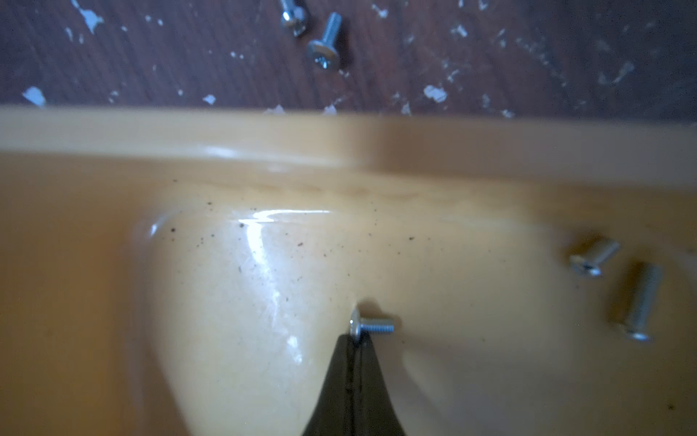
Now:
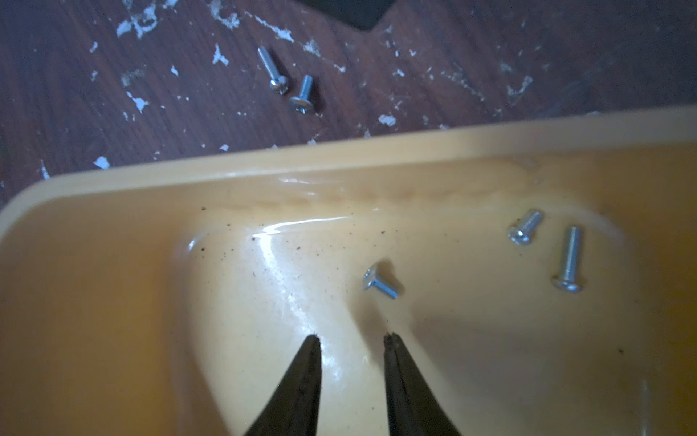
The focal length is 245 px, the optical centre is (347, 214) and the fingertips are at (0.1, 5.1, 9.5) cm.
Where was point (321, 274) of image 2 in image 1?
[327, 280]
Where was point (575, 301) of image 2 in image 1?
[638, 350]
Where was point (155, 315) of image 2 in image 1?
[105, 308]
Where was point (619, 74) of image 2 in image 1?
out of view
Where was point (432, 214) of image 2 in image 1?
[478, 225]
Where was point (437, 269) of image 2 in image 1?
[474, 291]
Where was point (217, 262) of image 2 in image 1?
[192, 248]
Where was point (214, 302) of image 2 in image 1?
[185, 298]
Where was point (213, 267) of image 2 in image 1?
[186, 255]
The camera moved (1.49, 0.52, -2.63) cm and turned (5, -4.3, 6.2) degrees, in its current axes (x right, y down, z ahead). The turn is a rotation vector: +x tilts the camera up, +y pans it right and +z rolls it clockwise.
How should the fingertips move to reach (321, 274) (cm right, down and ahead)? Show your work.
Match in image 1: (327, 280)
Lens distortion: small
With the camera's turn undone = (327, 280) rotated by (-5, 4.3, -6.2) degrees = (354, 304)
Disparity in x = 354 - 321 = 33 px
Pixels from centre = 354 - 347 = 7 px
Depth = (focal length × move right - pixels from centre × move ahead) / disparity = (245 × 1.49 - 7 × (-2.63)) / 33 = (365.05 - (-18.41)) / 33 = 383.46 / 33 = 11.6 cm
Right of the camera = (x - centre x) × depth / focal length = (321 - 347) × 11.6 / 245 = -1.2 cm
Down from the camera = (y - centre y) × depth / focal length = (274 - 214) × 11.6 / 245 = 2.8 cm
Offset = (right, down, depth) - fingertips = (-1.2, 2.8, 11.6) - (0.1, 5.1, 9.5) = (-1.3, -2.3, 2.1) cm
Between the fingers? no
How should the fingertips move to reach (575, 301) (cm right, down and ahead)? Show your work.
Match in image 1: (638, 350)
Lens distortion: small
With the camera's turn undone = (638, 350) rotated by (-5, 4.3, -6.2) degrees = (722, 357)
Disparity in x = 722 - 575 = 147 px
Pixels from centre = 722 - 347 = 375 px
Depth = (focal length × move right - pixels from centre × move ahead) / disparity = (245 × 1.49 - 375 × (-2.63)) / 147 = (365.05 - (-986.25)) / 147 = 1351.3 / 147 = 9.2 cm
Right of the camera ≈ 8.6 cm
Down from the camera ≈ 3.0 cm
Offset = (right, down, depth) - fingertips = (8.6, 3.0, 9.2) - (0.1, 5.1, 9.5) = (8.5, -2.1, -0.3) cm
Between the fingers? no
